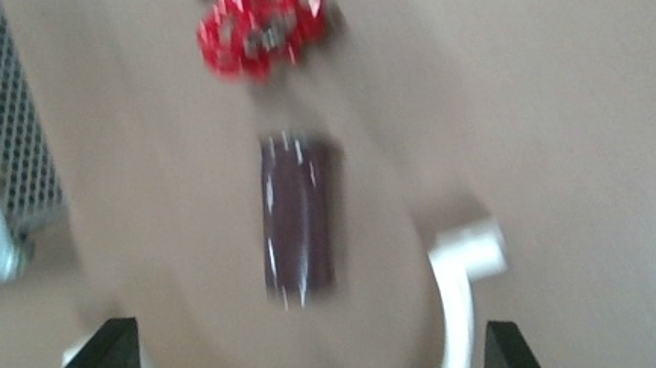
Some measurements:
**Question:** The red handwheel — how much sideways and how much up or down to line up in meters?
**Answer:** Left by 0.025 meters / up by 0.097 meters

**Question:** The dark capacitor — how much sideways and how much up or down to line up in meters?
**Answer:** Left by 0.008 meters / up by 0.024 meters

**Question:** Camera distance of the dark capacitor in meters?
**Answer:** 0.225 meters

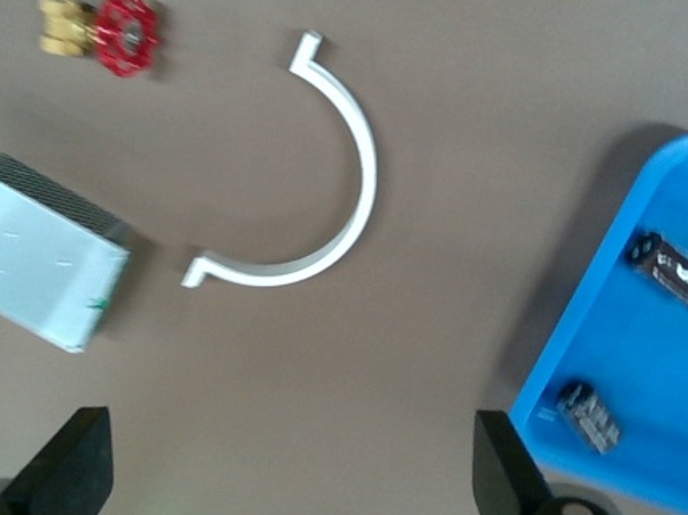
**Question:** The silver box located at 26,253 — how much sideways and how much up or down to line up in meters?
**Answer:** Left by 0.205 meters / up by 0.008 meters

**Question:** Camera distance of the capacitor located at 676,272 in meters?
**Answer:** 0.406 meters

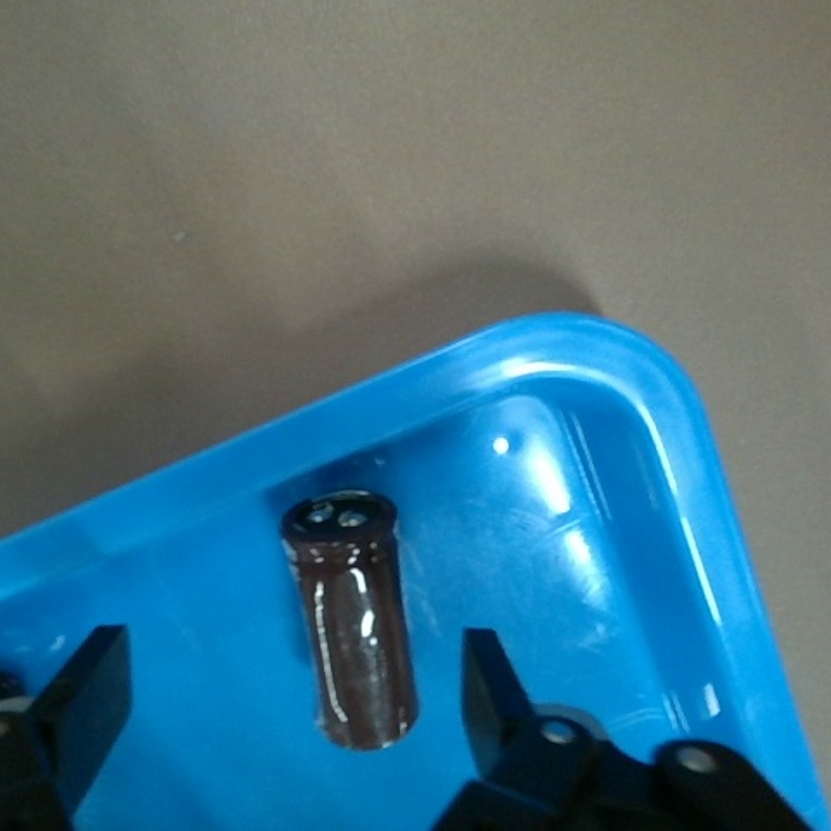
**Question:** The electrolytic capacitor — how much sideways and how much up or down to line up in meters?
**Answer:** Right by 0.014 meters / up by 0.011 meters

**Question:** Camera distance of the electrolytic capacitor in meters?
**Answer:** 0.164 meters

